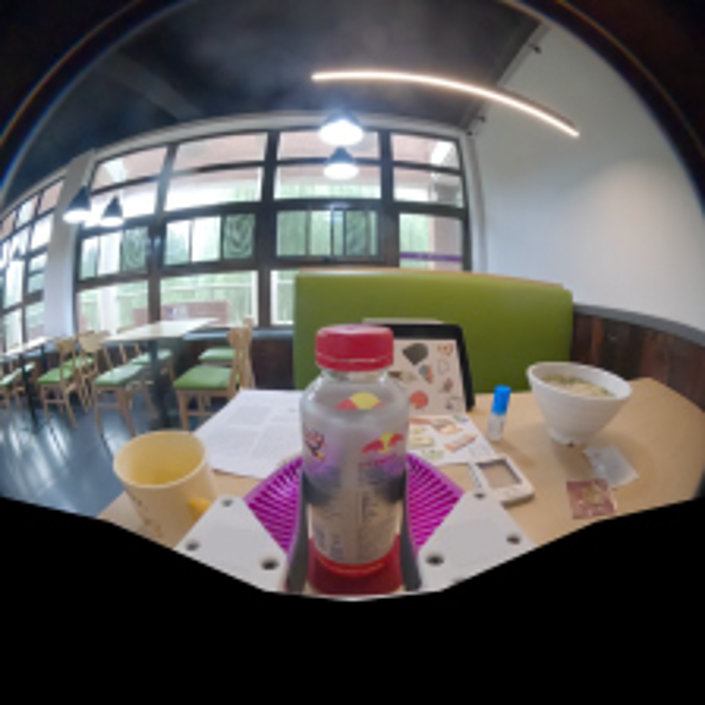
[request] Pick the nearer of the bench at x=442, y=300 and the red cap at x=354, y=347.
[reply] The red cap.
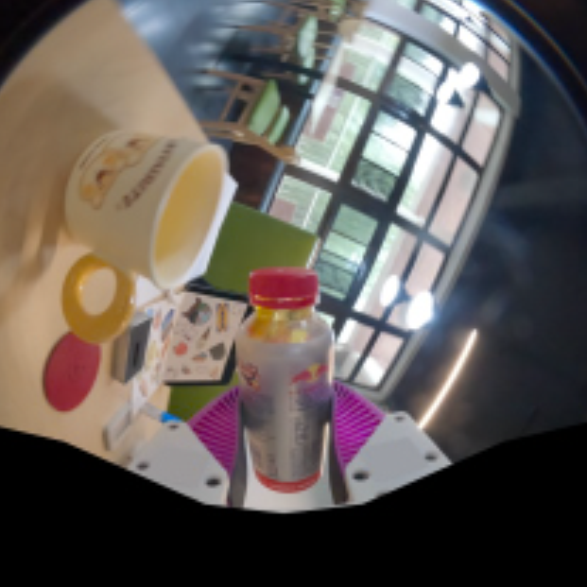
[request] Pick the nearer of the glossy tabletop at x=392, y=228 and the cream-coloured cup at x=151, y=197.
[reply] The cream-coloured cup.
